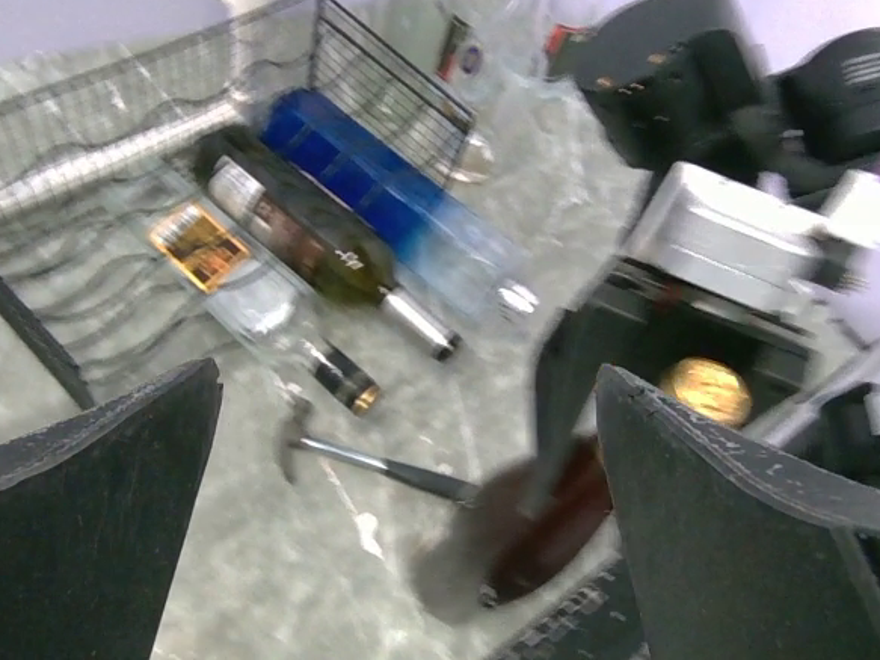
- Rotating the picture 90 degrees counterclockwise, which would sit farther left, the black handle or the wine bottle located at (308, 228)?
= the wine bottle
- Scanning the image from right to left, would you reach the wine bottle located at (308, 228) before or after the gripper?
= after
